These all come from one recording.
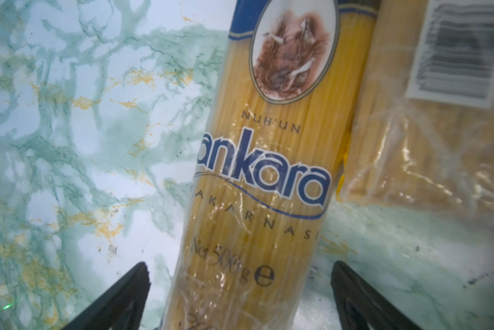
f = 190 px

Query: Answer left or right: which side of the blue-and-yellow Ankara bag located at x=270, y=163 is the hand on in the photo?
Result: left
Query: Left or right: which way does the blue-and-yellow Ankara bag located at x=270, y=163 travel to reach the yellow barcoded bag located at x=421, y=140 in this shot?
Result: right
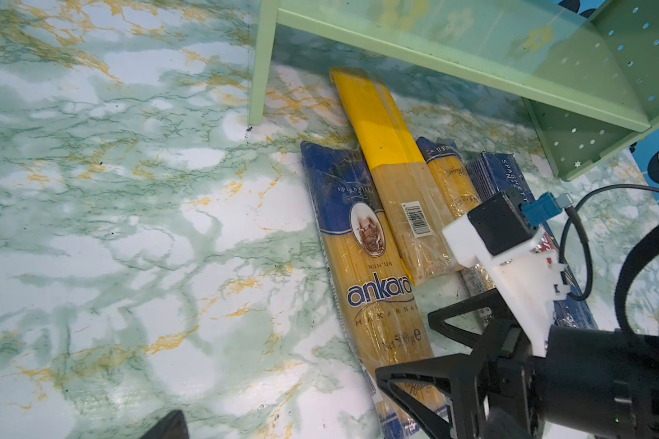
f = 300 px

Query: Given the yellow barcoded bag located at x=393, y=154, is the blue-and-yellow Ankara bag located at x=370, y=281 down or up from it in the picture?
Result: down
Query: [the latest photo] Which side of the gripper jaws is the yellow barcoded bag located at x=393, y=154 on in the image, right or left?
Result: right
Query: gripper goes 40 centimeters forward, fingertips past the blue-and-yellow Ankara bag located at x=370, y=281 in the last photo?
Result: Yes
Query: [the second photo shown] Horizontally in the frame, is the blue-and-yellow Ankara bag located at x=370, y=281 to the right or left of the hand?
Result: right
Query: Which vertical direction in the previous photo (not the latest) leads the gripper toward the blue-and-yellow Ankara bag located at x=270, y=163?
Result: up
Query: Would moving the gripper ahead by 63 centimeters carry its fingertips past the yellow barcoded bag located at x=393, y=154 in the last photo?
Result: Yes
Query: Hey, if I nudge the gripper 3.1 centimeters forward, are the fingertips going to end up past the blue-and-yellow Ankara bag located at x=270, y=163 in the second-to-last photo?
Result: Yes
